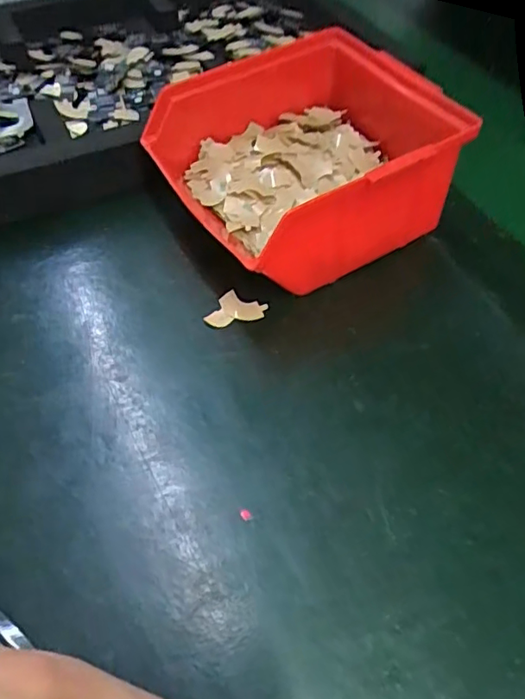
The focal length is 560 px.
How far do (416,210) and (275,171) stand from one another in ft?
0.261

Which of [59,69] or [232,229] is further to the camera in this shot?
[59,69]

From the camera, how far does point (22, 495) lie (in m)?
0.226

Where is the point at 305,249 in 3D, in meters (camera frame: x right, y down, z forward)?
(0.020, -0.046, 0.256)

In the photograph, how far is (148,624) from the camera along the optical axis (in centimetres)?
19.7

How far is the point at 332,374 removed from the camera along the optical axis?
262 mm

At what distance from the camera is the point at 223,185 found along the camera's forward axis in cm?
30.0

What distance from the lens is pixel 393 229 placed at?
0.916 ft

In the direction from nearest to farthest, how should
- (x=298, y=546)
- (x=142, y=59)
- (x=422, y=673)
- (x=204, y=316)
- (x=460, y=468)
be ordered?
1. (x=422, y=673)
2. (x=298, y=546)
3. (x=460, y=468)
4. (x=204, y=316)
5. (x=142, y=59)

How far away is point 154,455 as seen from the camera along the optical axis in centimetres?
23.7

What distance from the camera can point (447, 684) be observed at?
18.7 cm

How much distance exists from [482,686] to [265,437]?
118mm

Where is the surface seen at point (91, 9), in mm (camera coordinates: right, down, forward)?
(-115, -229, 375)

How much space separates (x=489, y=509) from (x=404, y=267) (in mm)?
134

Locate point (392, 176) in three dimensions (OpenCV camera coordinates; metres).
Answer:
(0.057, -0.076, 0.244)

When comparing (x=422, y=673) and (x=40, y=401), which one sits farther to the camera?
(x=40, y=401)

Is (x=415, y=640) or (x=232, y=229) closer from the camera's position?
(x=415, y=640)

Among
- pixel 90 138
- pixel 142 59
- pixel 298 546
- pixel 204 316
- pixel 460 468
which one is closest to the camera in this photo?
pixel 298 546

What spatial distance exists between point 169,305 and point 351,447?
11.7 centimetres

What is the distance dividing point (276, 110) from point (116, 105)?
0.387 ft

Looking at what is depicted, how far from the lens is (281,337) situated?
0.912 ft

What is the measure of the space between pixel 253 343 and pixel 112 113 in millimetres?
201

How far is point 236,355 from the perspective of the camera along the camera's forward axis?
0.271 metres
